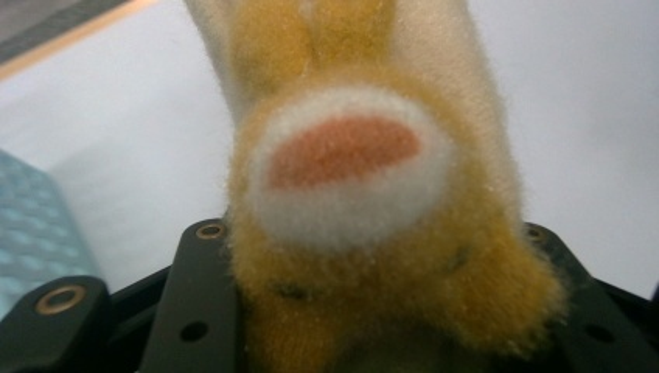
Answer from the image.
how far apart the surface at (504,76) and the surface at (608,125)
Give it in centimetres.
Around 7.8 cm.
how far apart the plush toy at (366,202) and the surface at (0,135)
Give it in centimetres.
Around 31.7 cm.
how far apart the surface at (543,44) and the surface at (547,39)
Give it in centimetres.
Around 0.7 cm.
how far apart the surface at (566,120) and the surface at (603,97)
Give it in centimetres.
Around 3.7 cm.
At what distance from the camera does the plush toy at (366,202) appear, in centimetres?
About 5.6 cm from the camera.
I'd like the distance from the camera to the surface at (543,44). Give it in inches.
Its depth is about 10.3 in.
